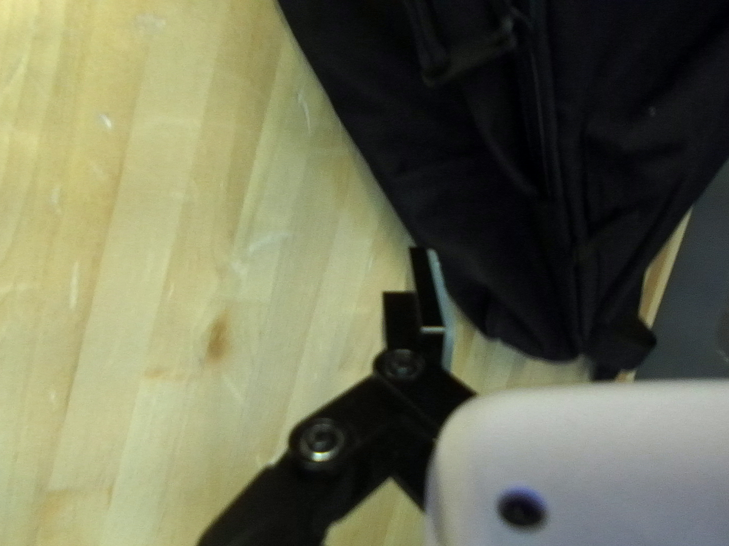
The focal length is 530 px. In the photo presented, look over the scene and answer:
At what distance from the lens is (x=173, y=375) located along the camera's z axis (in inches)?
10.39

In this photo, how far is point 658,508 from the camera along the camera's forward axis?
0.067 m

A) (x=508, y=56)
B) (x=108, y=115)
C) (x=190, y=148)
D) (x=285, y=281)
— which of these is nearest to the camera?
(x=508, y=56)

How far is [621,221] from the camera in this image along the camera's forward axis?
25.6 centimetres

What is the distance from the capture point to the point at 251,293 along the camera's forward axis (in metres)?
0.278

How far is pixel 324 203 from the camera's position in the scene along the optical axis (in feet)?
0.951

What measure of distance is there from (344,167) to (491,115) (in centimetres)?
10.9

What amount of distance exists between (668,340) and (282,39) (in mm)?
622

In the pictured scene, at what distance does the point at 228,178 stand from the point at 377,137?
78 mm

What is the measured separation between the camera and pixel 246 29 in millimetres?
242

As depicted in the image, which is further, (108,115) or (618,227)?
(618,227)

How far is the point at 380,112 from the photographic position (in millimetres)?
262

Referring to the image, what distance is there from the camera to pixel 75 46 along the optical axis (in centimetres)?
20.7

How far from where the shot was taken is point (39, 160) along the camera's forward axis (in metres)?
0.209

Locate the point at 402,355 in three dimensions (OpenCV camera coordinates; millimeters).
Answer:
(9, 18, 119)

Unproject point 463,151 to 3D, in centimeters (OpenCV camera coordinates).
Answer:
(5.0, -6.1, 26.7)

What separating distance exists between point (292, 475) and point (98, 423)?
0.616 ft

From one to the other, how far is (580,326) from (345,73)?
194 millimetres

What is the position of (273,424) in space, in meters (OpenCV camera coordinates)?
(-0.052, 0.087, 0.307)

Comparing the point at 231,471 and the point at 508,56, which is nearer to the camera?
the point at 508,56

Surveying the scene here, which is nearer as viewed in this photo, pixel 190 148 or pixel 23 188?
pixel 23 188

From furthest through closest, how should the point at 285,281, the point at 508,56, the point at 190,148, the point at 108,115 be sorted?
the point at 285,281 > the point at 190,148 > the point at 108,115 > the point at 508,56

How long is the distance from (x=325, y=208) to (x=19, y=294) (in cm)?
14.7
